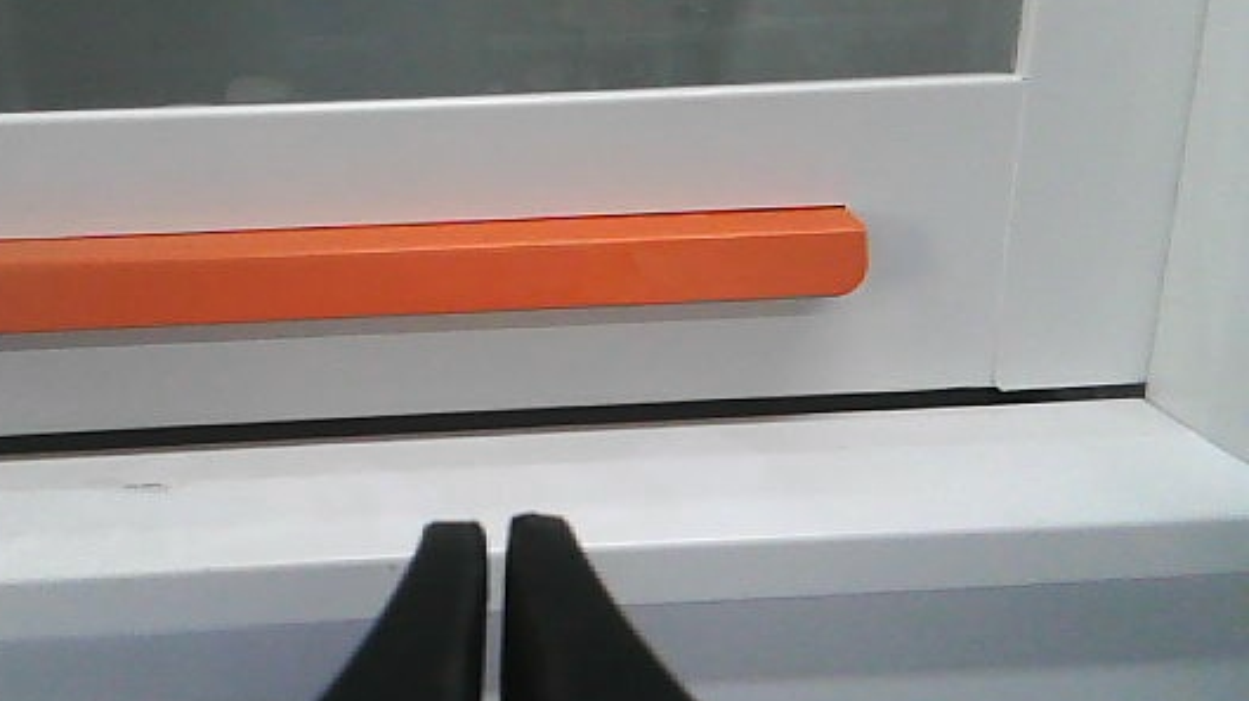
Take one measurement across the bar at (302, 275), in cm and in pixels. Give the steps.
True size ≈ 2.8 cm
Edges: (300, 229), (304, 319)
Size in the image = √((304 - 300)² + (319 - 229)²) = 90 px
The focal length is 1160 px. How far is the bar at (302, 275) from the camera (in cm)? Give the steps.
Distance from the camera = focal length · true size / size in the image = 1160 · 2.8 / 90 = 36.1 cm
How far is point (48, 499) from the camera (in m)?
0.35
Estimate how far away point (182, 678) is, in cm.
34.6
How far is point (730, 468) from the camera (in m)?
0.36
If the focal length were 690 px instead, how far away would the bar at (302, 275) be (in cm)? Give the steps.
Distance from the camera = focal length · true size / size in the image = 690 · 2.8 / 90 = 21.5 cm
